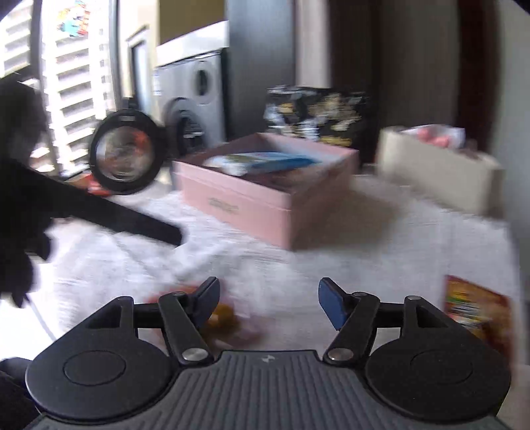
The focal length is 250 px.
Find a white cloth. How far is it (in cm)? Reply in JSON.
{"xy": [389, 244], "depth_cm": 27.6}
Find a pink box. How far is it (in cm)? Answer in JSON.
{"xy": [273, 215], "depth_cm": 25.9}
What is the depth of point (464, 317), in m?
0.161
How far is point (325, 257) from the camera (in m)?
0.261
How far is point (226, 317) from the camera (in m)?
0.180
